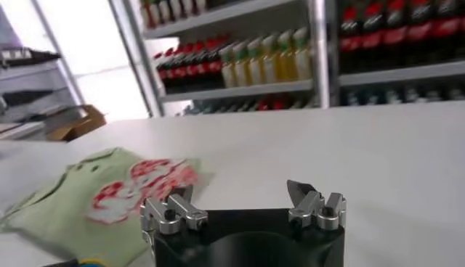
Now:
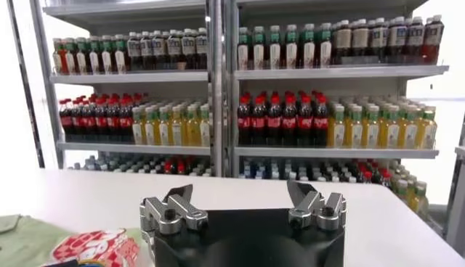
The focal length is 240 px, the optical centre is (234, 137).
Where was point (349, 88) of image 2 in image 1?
out of view
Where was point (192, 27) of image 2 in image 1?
out of view
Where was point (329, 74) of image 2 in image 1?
out of view
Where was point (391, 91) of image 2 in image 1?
out of view
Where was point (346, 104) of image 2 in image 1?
out of view
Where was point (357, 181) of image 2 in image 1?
out of view
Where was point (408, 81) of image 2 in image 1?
out of view
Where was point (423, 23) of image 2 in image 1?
out of view
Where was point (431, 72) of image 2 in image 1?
out of view
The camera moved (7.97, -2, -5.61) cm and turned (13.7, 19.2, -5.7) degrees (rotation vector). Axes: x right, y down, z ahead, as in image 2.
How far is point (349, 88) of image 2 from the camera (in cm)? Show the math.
Match in image 1: out of view, so can't triangulate
Estimated depth: about 135.4 cm
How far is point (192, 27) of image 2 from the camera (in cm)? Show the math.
Match in image 1: out of view, so can't triangulate
Estimated depth: about 137.1 cm
